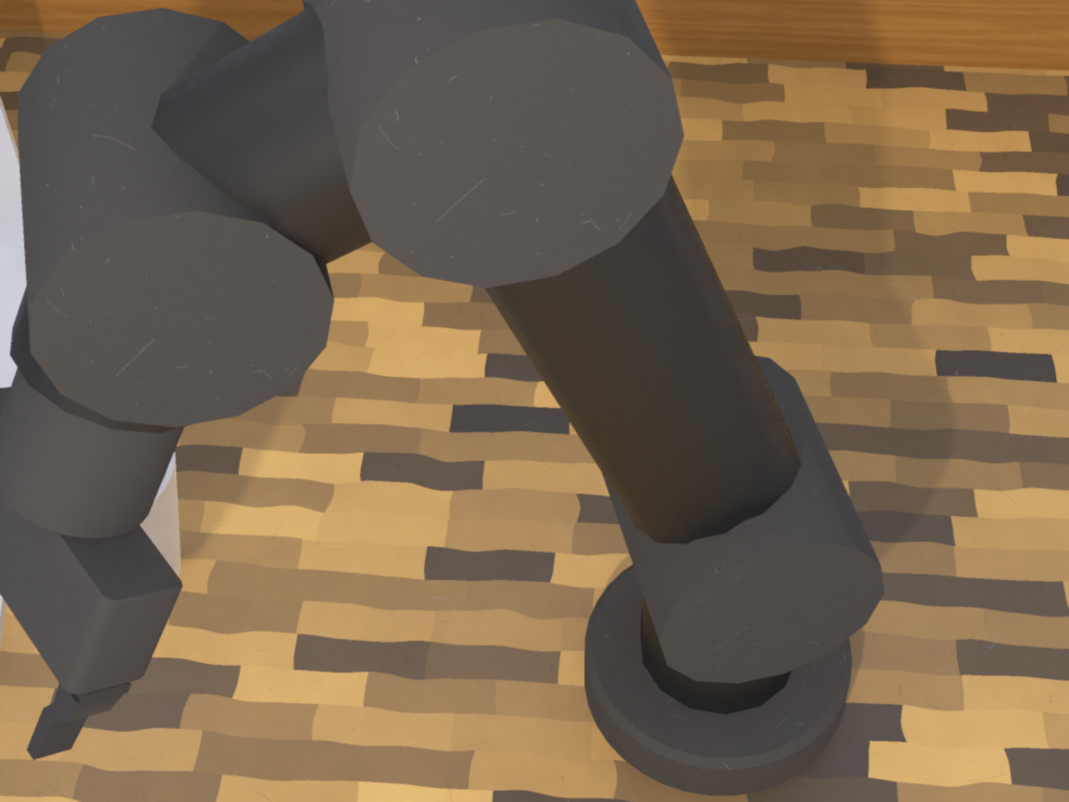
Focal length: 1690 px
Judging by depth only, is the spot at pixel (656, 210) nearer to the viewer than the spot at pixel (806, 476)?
yes
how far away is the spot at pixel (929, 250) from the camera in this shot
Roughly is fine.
about 110 centimeters
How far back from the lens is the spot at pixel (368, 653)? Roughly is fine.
about 91 centimeters
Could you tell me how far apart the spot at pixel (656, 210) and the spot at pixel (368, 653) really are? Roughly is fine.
about 40 centimeters
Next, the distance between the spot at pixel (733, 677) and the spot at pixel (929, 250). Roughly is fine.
about 43 centimeters
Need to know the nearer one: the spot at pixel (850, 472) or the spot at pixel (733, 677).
the spot at pixel (733, 677)
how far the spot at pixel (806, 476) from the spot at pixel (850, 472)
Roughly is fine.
about 25 centimeters
